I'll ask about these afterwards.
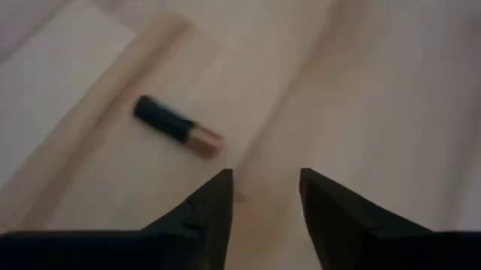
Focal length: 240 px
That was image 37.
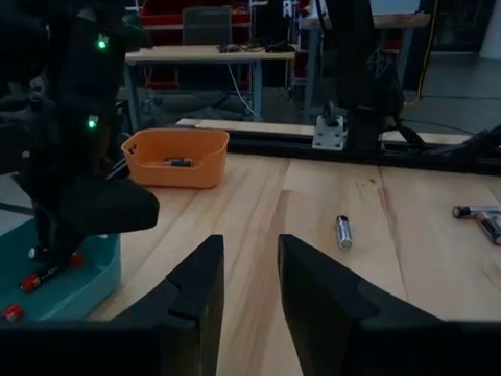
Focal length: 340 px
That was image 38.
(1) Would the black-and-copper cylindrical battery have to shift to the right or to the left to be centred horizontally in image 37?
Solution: right
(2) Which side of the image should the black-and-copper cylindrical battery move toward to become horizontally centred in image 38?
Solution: left
